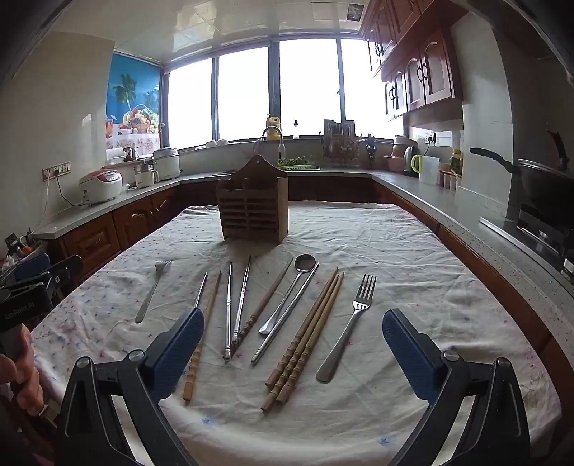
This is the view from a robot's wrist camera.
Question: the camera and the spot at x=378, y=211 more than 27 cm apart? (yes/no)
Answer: yes

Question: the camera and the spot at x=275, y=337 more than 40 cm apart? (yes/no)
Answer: no

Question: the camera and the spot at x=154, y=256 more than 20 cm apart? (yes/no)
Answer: yes

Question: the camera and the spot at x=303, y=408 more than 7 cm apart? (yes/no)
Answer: yes

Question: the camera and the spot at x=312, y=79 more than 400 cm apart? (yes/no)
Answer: no

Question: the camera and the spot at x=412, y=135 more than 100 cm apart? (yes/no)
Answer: yes

